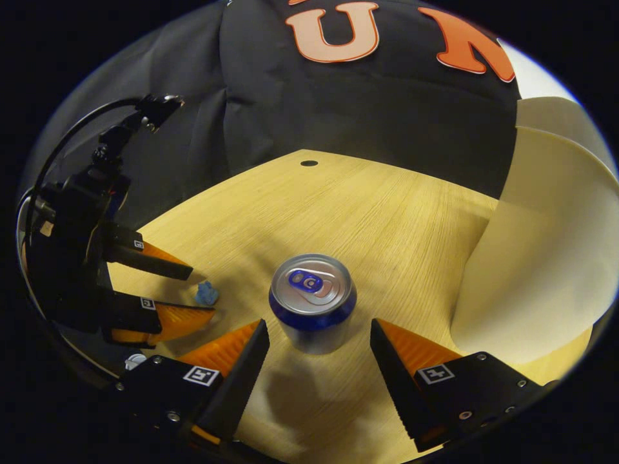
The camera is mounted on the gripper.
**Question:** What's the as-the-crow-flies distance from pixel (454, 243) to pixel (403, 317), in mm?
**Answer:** 172 millimeters

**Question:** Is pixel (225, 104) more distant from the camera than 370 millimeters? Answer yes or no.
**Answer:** yes

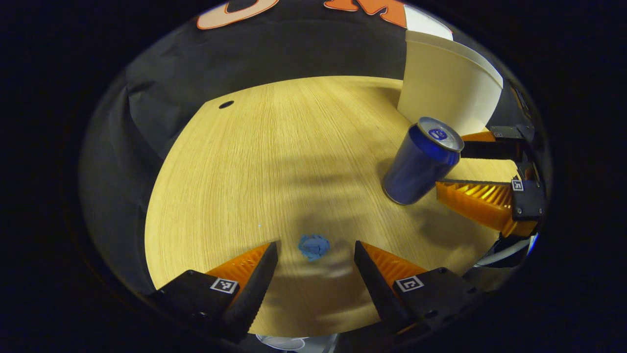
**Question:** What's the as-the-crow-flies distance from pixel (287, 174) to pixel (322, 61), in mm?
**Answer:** 477 millimeters

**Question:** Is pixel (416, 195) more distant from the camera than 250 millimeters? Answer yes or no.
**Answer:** no

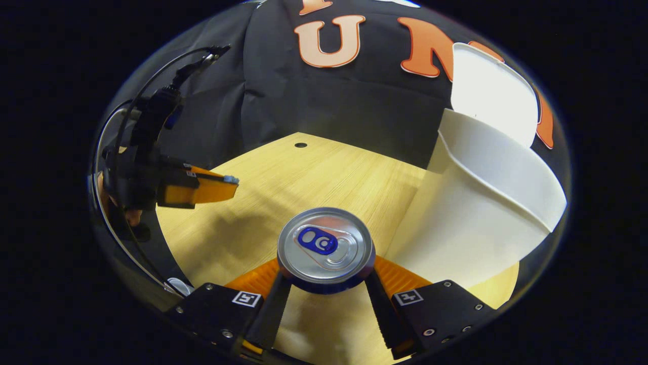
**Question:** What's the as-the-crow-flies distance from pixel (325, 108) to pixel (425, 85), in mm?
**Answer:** 378 millimeters

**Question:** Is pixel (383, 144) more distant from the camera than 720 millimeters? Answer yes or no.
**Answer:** no

